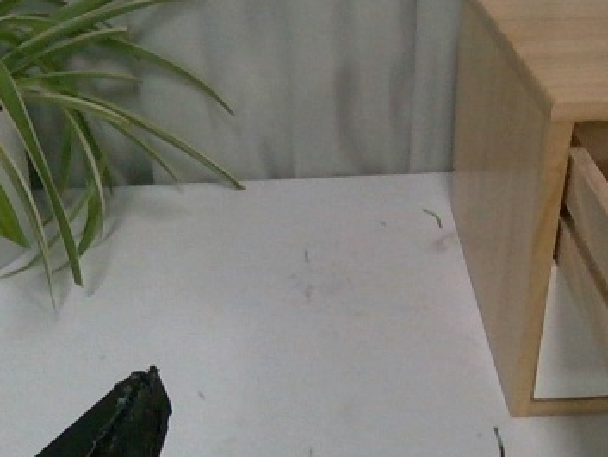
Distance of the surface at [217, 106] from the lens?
It's roughly 25.2 in from the lens.
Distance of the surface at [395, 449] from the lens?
It's roughly 15.7 in from the lens.
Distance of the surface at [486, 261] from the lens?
It's roughly 18.1 in from the lens.
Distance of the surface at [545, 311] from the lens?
It's roughly 14.2 in from the lens.
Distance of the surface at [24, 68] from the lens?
It's roughly 22.4 in from the lens.
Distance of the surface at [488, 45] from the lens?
It's roughly 17.0 in from the lens.
